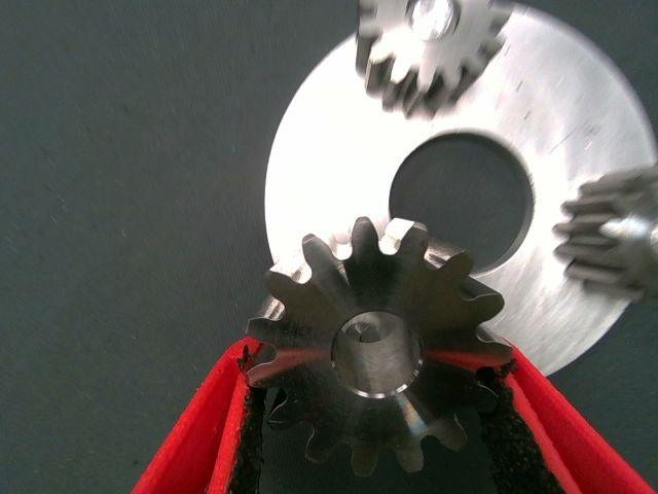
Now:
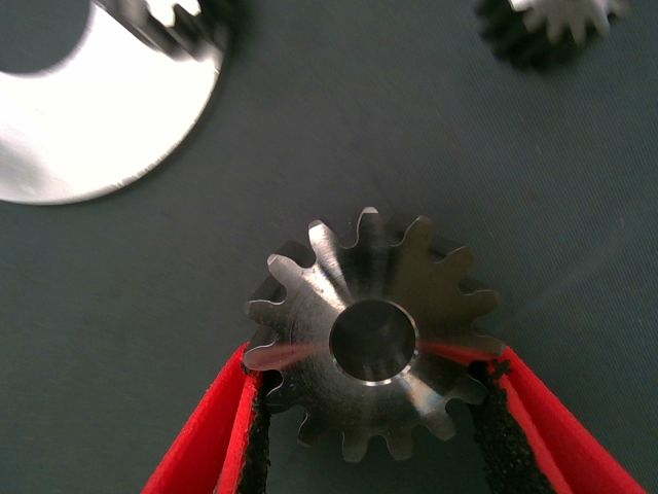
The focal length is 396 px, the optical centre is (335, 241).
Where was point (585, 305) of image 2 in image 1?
out of view
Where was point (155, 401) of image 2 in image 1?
out of view
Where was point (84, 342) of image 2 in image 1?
out of view
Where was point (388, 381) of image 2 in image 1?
moved
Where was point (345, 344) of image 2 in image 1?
moved
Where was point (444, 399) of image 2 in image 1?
on the gripper
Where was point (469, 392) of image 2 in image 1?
on the gripper
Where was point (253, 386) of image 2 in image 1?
on the gripper
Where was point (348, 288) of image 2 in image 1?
moved
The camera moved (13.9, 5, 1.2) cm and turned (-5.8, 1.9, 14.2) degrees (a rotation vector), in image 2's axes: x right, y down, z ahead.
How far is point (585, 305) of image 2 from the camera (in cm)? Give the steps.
Match in image 1: out of view, so can't triangulate
Depth: about 15.6 cm
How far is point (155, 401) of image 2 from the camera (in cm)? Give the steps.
Match in image 1: out of view, so can't triangulate
Depth: about 15.6 cm
